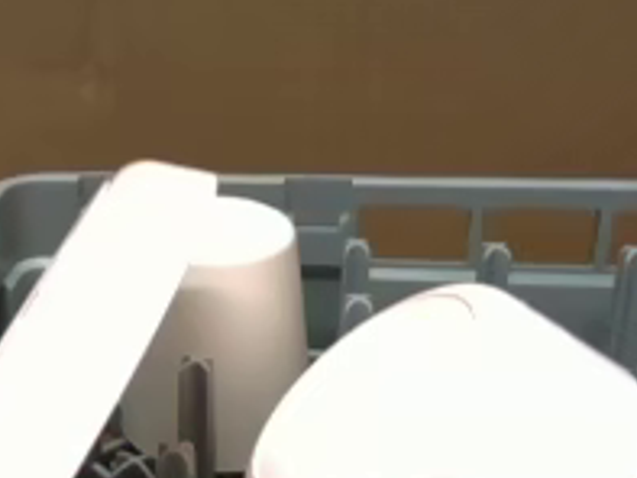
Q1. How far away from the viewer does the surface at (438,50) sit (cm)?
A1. approx. 58.9 centimetres

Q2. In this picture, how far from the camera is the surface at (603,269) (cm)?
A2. approx. 50.1 centimetres

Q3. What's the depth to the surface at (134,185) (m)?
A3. approx. 0.251 metres

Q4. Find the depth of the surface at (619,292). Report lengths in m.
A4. approx. 0.480 metres

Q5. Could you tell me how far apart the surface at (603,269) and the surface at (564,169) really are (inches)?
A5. approx. 4.9 inches

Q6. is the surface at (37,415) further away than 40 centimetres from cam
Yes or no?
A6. no

